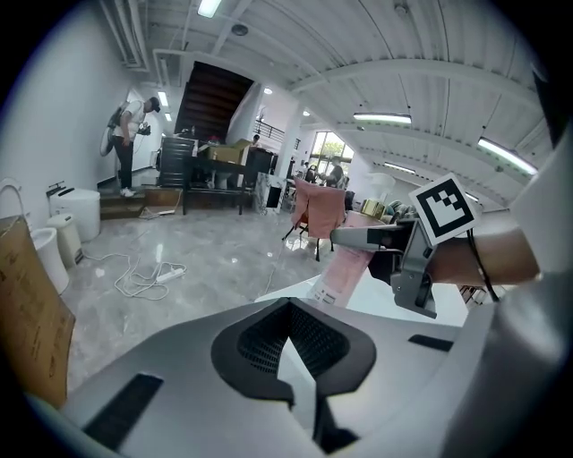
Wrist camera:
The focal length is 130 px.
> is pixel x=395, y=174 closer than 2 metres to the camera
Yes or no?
no
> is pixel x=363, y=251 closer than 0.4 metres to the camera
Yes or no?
yes
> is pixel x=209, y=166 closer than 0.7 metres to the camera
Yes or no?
no
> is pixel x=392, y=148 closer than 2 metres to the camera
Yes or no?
no
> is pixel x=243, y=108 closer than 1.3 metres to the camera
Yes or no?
no
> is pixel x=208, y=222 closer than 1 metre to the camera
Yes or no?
no
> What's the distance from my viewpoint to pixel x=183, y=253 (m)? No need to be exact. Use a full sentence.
Measured from the camera, pixel x=183, y=253 is 1.1 metres away.
